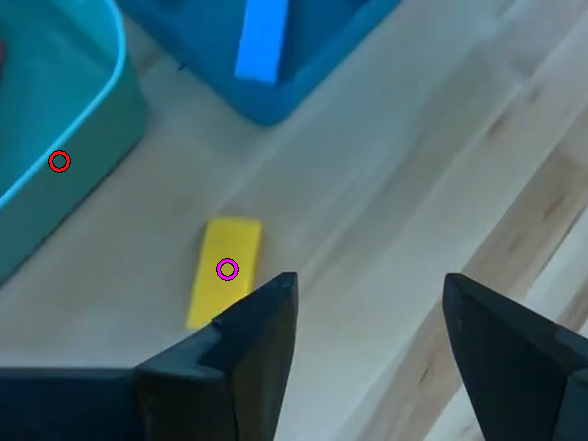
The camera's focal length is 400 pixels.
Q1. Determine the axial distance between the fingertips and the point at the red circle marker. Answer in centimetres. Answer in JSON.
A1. {"result_cm": 5.5}

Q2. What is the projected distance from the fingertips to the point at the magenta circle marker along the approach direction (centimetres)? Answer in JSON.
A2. {"result_cm": 9.4}

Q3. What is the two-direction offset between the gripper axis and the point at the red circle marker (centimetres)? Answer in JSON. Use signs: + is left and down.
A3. {"left_cm": 12.0, "down_cm": -2.6}

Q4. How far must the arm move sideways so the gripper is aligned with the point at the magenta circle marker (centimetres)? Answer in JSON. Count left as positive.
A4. {"left_cm": 7.2}

